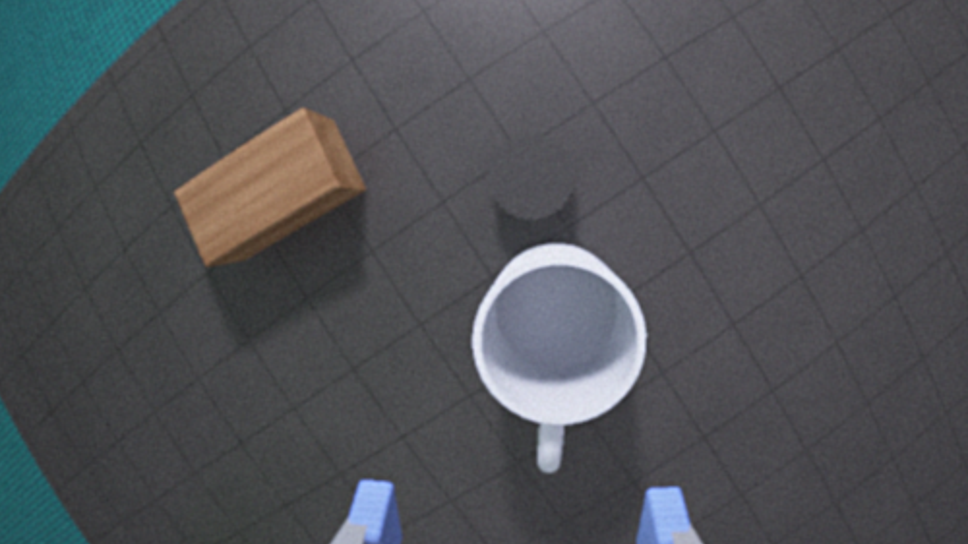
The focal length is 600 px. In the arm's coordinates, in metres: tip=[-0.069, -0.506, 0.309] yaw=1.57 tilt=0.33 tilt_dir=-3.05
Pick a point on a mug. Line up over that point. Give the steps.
Mug: at (558, 341)
Spot straight below the gripper: (536, 317)
Gap right in the image ≈ 0.013 m
Gap up in the image ≈ -0.013 m
Image right, in the arm's axes = (cos(yaw), sin(yaw)) = (cos(1.57), sin(1.57)) = (0.001, 1.000)
Image up, in the arm's axes = (-sin(yaw), cos(yaw)) = (-1.000, 0.001)
Move = gap right * image right + gap up * image up = 0.013 * (0.001, 1.000) + (-0.013) * (-1.000, 0.001) = (0.013, 0.013) m
New position = tip + move = (-0.069, -0.506) + (0.013, 0.013) = (-0.056, -0.493) m
Length of the move = sqrt(0.013^2 + 0.013^2) = 0.018 m
Lined up to begin with (within 0.02 m)? 0.018 < 0.02, so yes
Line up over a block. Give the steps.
Block: at (270, 188)
Spot straight below the gripper: (536, 317)
Gap right in the image ≈ -0.132 m
Gap up in the image ≈ 0.065 m
Image right, in the arm's axes = (cos(yaw), sin(yaw)) = (cos(1.57), sin(1.57)) = (0.001, 1.000)
Image up, in the arm's axes = (-sin(yaw), cos(yaw)) = (-1.000, 0.001)
Move = gap right * image right + gap up * image up = -0.132 * (0.001, 1.000) + 0.065 * (-1.000, 0.001) = (-0.065, -0.132) m
New position = tip + move = (-0.069, -0.506) + (-0.065, -0.132) = (-0.134, -0.638) m
Length of the move = sqrt((-0.065)^2 + (-0.132)^2) = 0.147 m
Lined up to begin with (within 0.02 m)? 0.147 >= 0.02, so no
